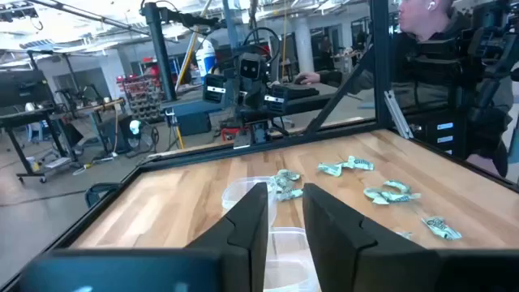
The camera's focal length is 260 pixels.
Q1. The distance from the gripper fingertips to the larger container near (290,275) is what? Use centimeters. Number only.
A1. 18.4

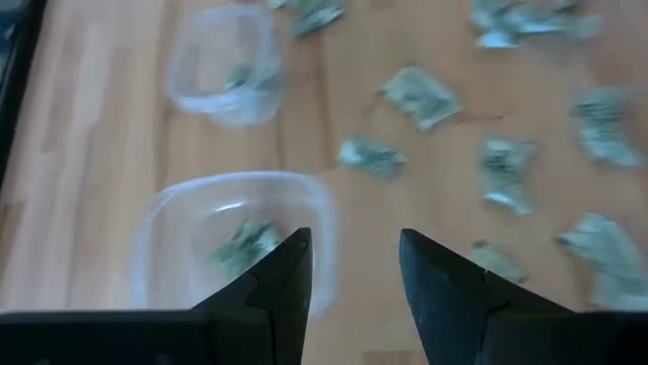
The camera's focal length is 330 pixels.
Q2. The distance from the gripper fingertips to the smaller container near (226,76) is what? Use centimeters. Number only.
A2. 26.2

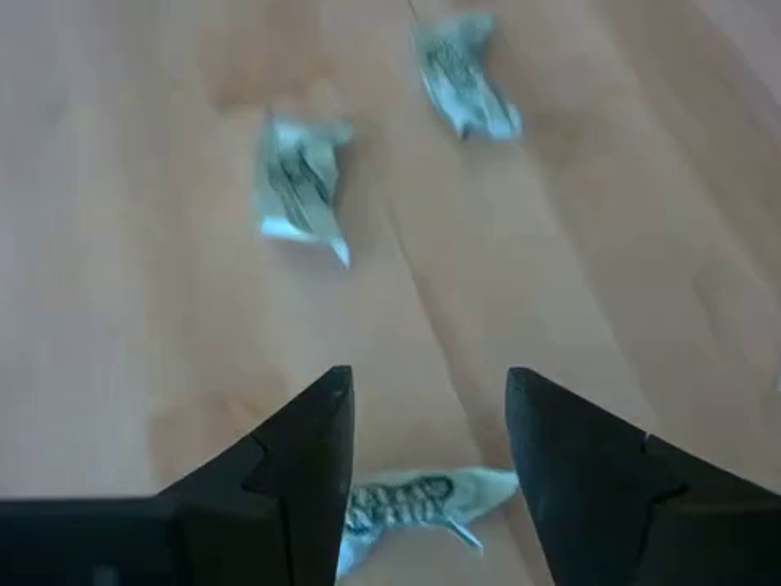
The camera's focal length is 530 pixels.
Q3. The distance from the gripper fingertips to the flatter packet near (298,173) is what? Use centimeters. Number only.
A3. 8.6

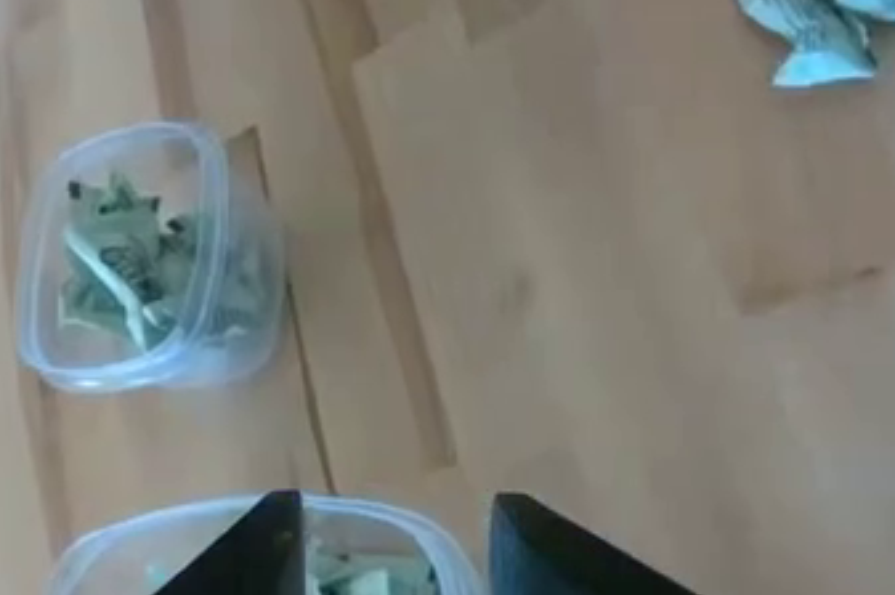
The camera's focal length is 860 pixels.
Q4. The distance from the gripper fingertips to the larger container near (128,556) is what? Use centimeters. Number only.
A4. 23.2

